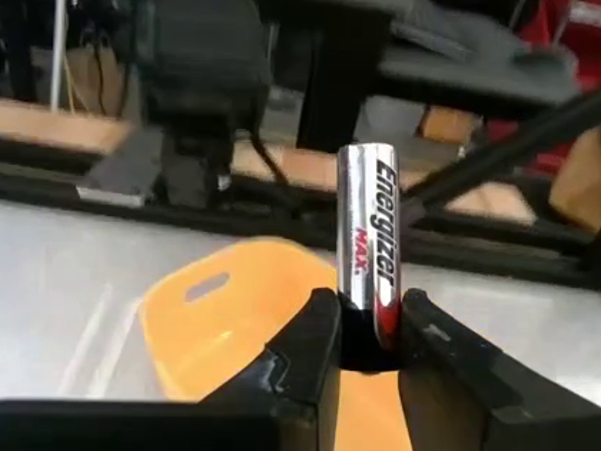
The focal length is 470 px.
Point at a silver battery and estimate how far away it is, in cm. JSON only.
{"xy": [367, 161], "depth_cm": 10.3}
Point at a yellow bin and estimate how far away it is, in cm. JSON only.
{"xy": [216, 308], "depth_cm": 26.6}
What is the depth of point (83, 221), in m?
0.354
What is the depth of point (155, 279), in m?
0.318
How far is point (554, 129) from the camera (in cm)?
31.7
